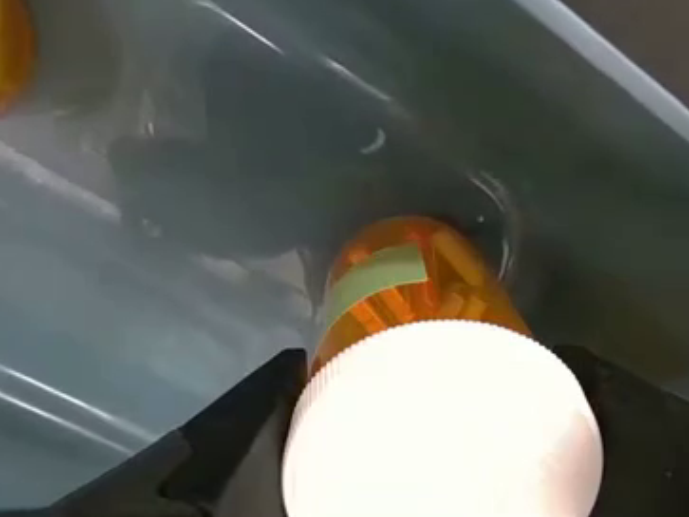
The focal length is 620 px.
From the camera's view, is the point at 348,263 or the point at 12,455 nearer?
the point at 348,263

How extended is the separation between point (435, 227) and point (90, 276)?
8.7 cm

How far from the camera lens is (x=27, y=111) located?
14.6 centimetres

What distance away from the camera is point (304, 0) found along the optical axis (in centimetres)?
13.7

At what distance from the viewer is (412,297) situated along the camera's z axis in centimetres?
9.7

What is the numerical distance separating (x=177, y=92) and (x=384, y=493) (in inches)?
4.09

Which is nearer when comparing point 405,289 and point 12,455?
point 405,289

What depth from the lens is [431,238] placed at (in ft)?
0.421

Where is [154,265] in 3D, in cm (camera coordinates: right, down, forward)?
(-4.7, 0.2, 15.6)

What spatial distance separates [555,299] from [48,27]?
5.22 inches

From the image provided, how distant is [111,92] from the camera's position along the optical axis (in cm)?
14.5

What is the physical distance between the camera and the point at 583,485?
8.1 cm

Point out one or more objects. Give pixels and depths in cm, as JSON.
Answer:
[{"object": "held amber bottle", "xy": [416, 409], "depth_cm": 8.1}]

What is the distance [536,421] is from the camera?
80 millimetres

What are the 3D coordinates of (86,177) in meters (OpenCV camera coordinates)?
(-0.061, -0.019, 0.150)

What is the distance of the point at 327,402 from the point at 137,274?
92 mm

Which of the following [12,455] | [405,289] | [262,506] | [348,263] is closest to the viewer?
[262,506]

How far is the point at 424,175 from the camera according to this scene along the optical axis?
0.151 meters
